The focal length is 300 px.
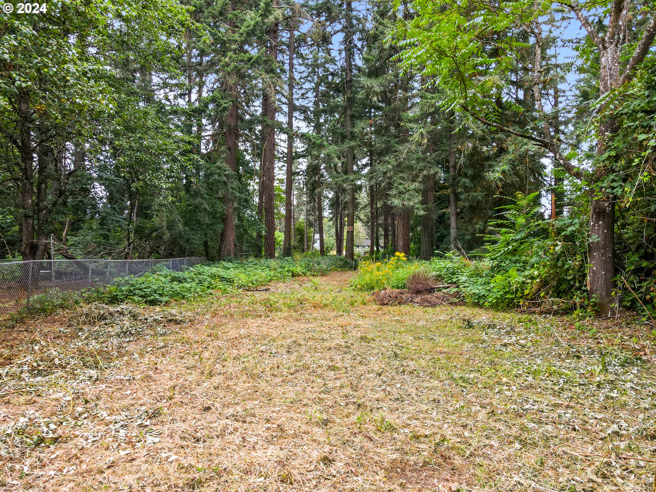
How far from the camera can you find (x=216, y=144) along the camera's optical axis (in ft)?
42.6

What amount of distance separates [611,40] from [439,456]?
6233 millimetres

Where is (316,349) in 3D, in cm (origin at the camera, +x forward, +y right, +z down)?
(407, -16, 141)

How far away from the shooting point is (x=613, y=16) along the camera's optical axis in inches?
171

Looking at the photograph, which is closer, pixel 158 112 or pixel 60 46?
pixel 60 46

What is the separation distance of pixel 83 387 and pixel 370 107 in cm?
1719

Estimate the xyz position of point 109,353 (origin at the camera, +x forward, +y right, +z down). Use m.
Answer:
(3.77, -2.75, 1.36)

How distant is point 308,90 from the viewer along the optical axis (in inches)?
726

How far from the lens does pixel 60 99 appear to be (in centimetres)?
459

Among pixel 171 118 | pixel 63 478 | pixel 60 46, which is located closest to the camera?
pixel 63 478

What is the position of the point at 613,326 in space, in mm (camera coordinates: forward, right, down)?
(4066, 3880, 1090)

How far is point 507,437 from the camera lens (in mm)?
2119

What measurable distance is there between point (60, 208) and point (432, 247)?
46.7 feet

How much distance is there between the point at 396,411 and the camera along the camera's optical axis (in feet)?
8.25

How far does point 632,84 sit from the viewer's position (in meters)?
3.94

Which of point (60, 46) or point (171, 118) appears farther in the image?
point (171, 118)

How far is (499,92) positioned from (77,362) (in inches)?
351

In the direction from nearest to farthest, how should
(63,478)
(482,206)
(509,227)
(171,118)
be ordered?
(63,478), (509,227), (171,118), (482,206)

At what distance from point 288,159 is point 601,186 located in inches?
524

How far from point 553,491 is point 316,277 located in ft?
36.3

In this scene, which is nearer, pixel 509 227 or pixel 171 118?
pixel 509 227

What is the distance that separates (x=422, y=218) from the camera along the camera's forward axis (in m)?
14.6

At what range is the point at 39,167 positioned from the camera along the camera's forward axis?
674 centimetres
